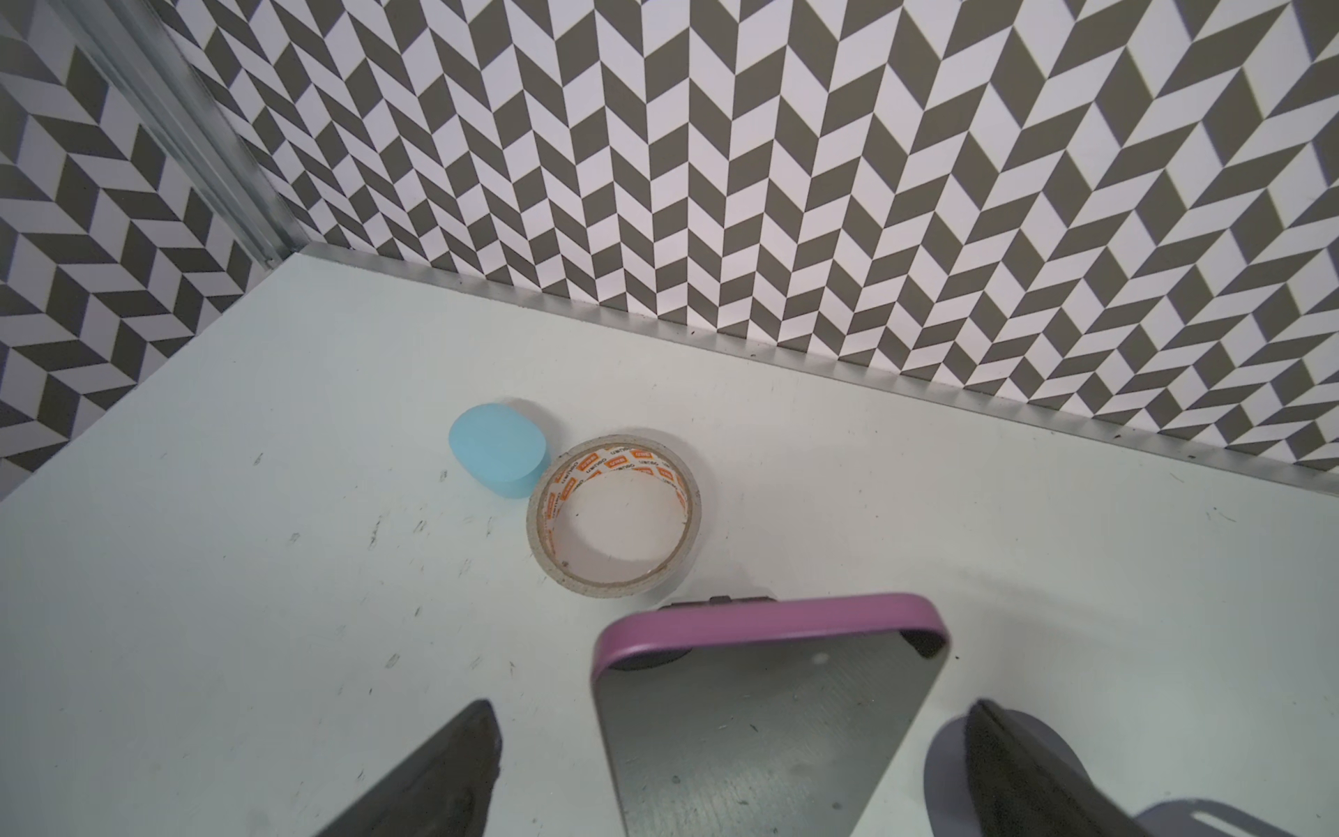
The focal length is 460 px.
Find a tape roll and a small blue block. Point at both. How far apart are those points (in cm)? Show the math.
Tape roll: at (607, 455), depth ≈ 28.5 cm
Small blue block: at (495, 440), depth ≈ 27.3 cm
Difference in the image plane ≈ 6.3 cm
Depth difference = 28.5 - 27.3 = 1.2 cm
Straight-line distance = sqrt(difference in the image plane^2 + depth difference^2) = sqrt(6.3^2 + 1.2^2) = 6.4 cm
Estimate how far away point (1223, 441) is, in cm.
34.9
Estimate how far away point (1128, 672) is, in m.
0.26
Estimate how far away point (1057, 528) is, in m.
0.30
